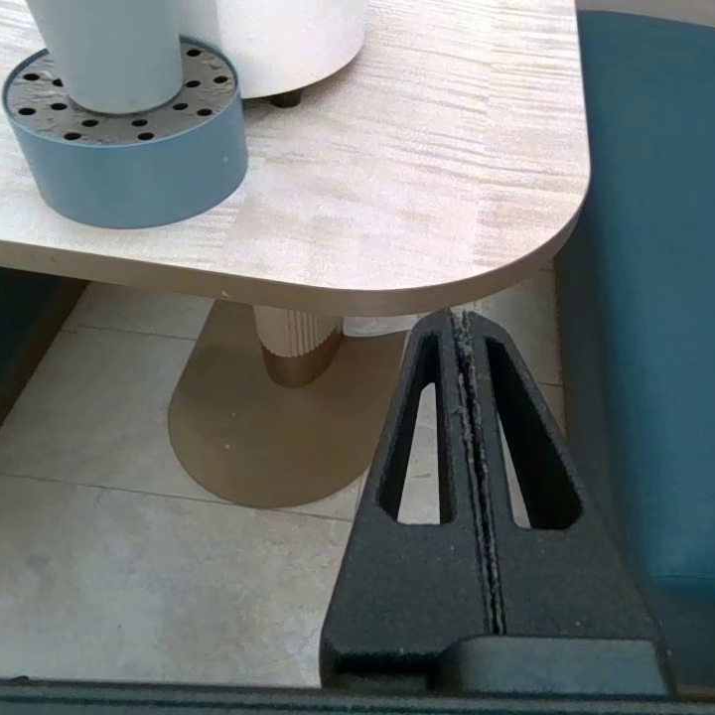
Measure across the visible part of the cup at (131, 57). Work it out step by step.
Physical size: about 6.0 cm
Endpoints: (53, 57), (180, 57)
Size in the image = 180 - 53 = 127 px
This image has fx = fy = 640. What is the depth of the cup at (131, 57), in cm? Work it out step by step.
Distance from the camera = focal length * physical size / size in the image = 640 * 6.0 / 127 = 30.2 cm
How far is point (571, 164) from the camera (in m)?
0.389
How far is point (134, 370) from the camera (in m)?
1.184
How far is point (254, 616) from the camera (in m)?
0.919
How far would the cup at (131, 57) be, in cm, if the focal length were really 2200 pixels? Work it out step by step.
Distance from the camera = focal length * physical size / size in the image = 2200 * 6.0 / 127 = 103.9 cm
